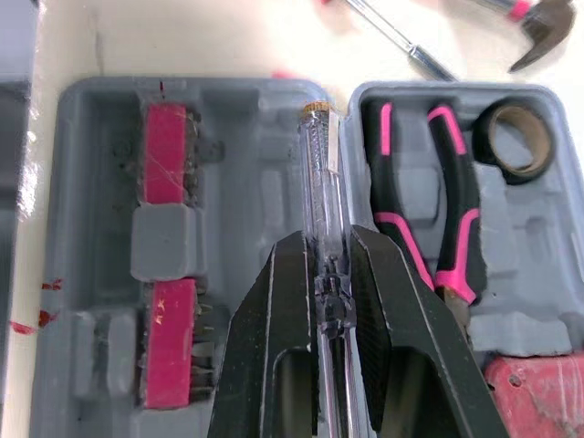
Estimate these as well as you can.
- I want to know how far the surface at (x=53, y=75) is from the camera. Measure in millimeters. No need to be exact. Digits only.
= 158
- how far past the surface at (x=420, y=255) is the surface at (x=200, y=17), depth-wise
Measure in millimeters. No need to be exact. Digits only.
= 26
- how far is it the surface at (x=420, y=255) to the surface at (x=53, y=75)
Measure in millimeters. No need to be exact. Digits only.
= 180
